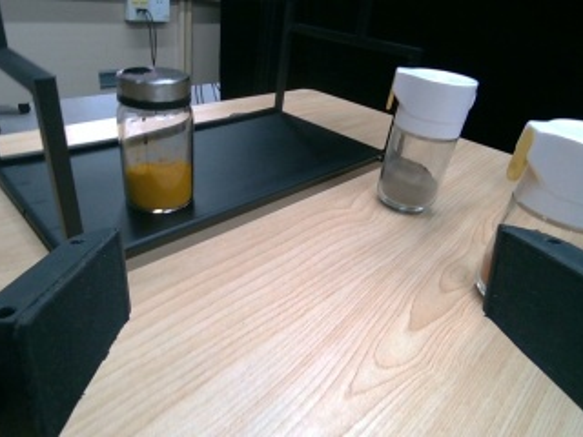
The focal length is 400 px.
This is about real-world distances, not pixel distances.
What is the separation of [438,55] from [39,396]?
1076 mm

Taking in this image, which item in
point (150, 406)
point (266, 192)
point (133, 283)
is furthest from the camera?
point (266, 192)

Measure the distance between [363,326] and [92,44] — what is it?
5.054 feet

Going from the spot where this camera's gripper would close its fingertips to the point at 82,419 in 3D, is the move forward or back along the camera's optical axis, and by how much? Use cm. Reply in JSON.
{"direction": "forward", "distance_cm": 9.5}

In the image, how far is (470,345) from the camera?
0.986 feet

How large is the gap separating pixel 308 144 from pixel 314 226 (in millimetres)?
210

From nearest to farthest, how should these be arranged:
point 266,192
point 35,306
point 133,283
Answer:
point 35,306
point 133,283
point 266,192

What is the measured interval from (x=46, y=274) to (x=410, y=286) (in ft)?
1.054

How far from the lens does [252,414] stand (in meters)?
0.228

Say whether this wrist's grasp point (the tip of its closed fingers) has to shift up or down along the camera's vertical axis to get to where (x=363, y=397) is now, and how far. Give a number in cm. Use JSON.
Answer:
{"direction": "down", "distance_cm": 10.4}

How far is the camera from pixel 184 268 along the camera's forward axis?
1.081 ft

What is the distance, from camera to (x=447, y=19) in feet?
3.068

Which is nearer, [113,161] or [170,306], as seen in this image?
[170,306]

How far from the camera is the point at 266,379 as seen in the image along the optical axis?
0.820 ft

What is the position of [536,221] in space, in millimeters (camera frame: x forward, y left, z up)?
(298, -176, -2)

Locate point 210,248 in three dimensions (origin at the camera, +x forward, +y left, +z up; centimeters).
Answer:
(35.8, 7.5, -2.8)

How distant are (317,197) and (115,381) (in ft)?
0.989

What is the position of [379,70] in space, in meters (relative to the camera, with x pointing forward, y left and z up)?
(1.079, -0.234, 0.397)

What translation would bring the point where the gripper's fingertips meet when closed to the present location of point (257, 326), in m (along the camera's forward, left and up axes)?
(0.172, 0.026, -0.071)

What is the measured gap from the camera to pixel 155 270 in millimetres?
323

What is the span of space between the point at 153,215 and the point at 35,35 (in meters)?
1.305

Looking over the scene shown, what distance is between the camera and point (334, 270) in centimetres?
35.5

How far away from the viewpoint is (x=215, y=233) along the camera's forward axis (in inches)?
14.97

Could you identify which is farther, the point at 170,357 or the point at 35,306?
the point at 170,357

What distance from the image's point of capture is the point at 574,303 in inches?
3.09

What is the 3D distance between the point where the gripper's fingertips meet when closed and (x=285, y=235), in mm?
279

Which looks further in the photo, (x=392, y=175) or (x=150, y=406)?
(x=392, y=175)
